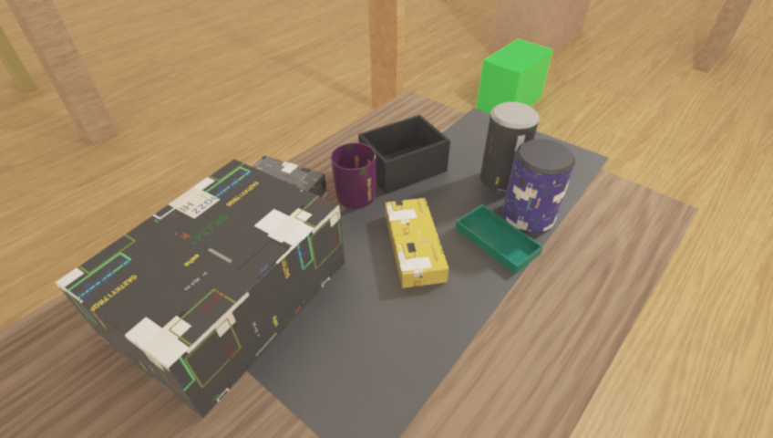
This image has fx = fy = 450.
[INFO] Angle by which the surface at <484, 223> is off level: 1 deg
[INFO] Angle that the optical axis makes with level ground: 44 deg
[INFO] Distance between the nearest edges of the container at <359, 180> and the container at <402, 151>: 0.9 centimeters
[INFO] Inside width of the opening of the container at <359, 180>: 6.1 centimeters
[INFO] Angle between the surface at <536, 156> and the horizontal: 0 deg
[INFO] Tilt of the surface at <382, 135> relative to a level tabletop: 90 deg
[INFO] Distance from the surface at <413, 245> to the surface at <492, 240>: 11.7 centimeters
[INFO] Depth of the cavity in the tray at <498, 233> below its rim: 1.3 centimeters
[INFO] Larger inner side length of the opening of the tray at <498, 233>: 10.2 centimeters
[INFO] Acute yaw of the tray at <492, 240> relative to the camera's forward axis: 39 deg
